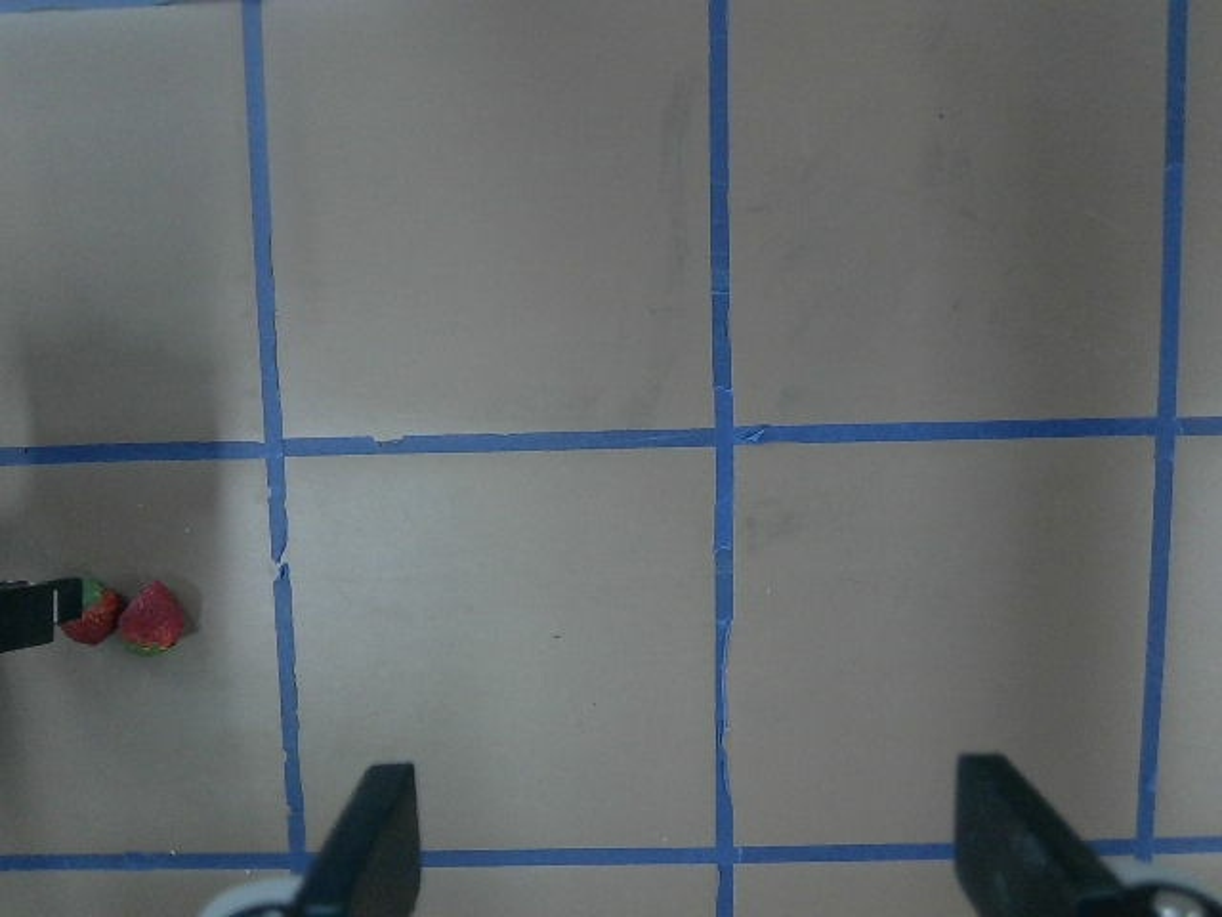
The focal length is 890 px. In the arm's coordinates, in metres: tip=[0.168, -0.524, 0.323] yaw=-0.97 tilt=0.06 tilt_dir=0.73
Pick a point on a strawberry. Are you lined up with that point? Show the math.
Strawberry: at (96, 625)
Where the gripper would land: (648, 543)
Gap right in the picture ≈ -0.291 m
Gap up in the picture ≈ -0.036 m
Picture right, in the arm's axes = (cos(yaw), sin(yaw)) = (cos(-0.97), sin(-0.97)) = (0.565, -0.825)
Picture up, in the arm's axes = (-sin(yaw), cos(yaw)) = (0.825, 0.565)
Move = gap right · picture right + gap up · picture up = -0.291 · (0.565, -0.825) + (-0.036) · (0.825, 0.565) = (-0.194, 0.220) m
Target = tip + move = (0.168, -0.524) + (-0.194, 0.220) = (-0.026, -0.304) m
Length of the move = √((-0.194)² + 0.220²) = 0.293 m
Lined up (within 0.02 m)? 0.293 ≥ 0.02, so no
